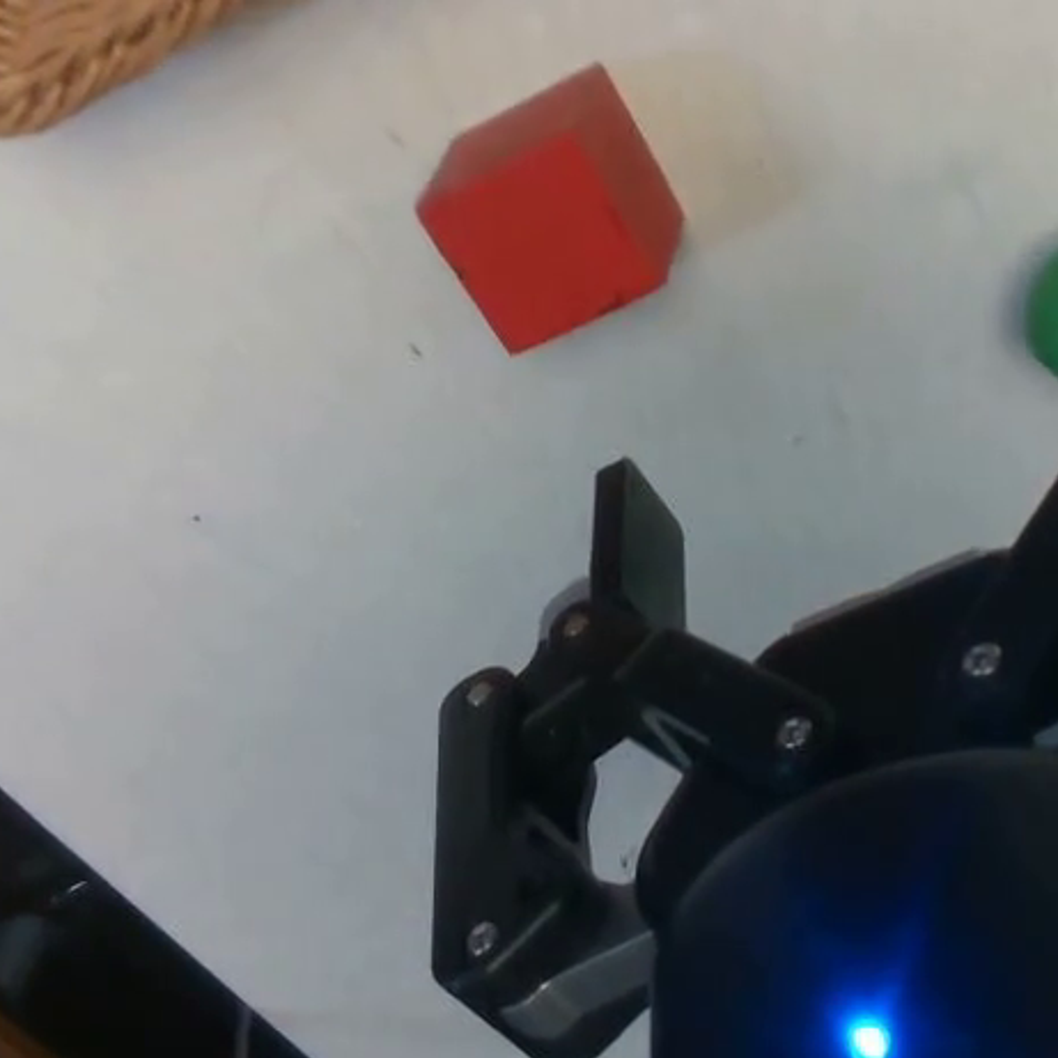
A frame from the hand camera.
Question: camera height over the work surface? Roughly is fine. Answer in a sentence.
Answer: The camera is 38 cm above the work surface.

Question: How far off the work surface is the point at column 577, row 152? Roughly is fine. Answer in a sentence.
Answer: The point at column 577, row 152 is 5 cm above the work surface.

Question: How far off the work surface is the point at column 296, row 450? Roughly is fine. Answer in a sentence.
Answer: Measured up from the work surface, the point at column 296, row 450 is at 0 cm.

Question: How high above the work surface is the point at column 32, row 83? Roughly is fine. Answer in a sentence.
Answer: Relative to the work surface, the height of the point at column 32, row 83 is 6 cm.

